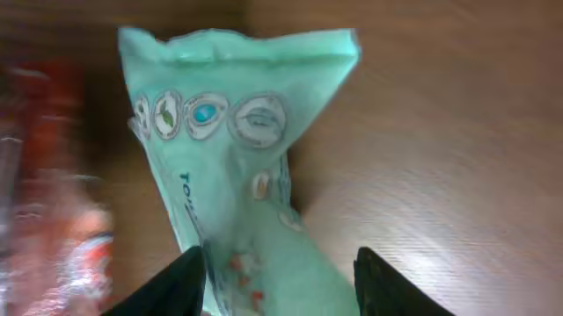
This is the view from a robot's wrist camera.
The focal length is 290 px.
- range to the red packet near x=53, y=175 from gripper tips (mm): 87
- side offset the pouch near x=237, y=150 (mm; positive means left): 13
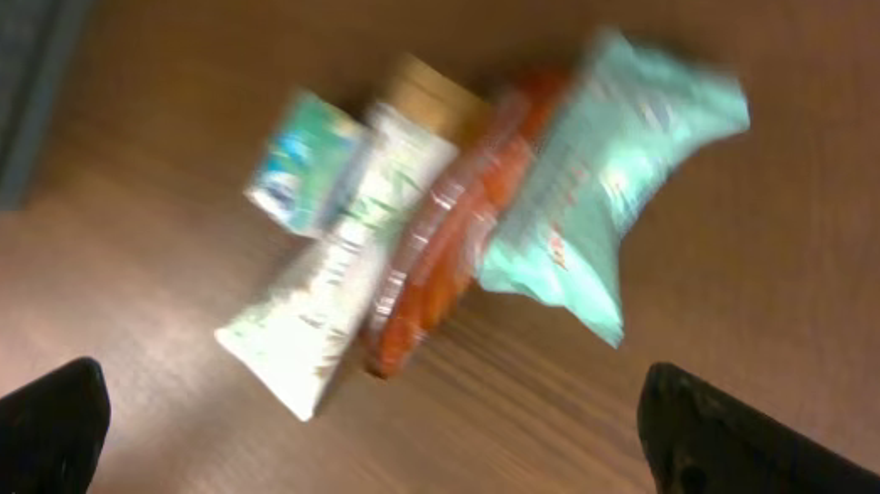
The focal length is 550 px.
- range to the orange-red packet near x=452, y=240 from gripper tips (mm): 170
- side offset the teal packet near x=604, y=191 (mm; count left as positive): -89
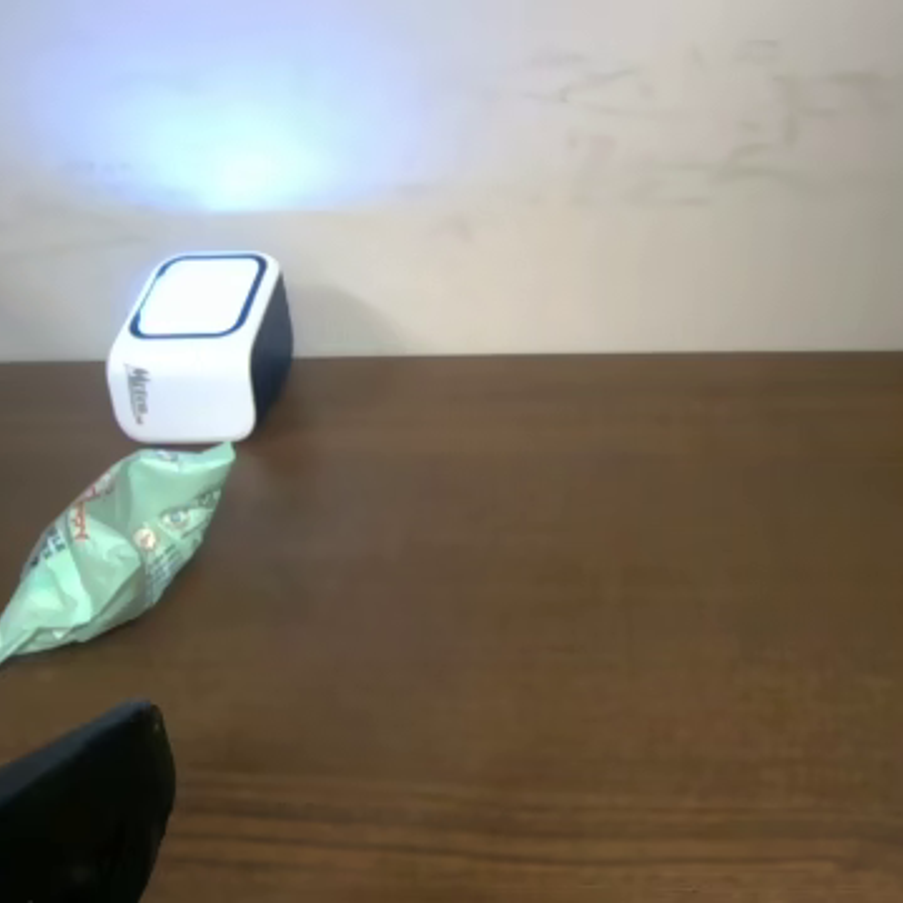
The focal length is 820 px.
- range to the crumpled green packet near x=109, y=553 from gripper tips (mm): 324
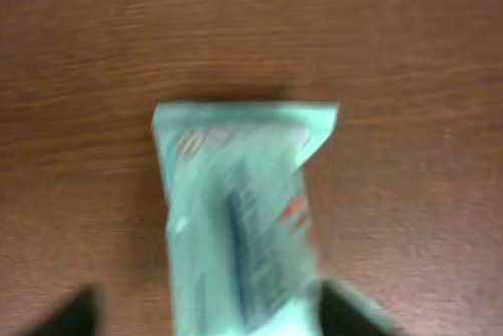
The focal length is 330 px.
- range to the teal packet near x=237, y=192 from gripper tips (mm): 42
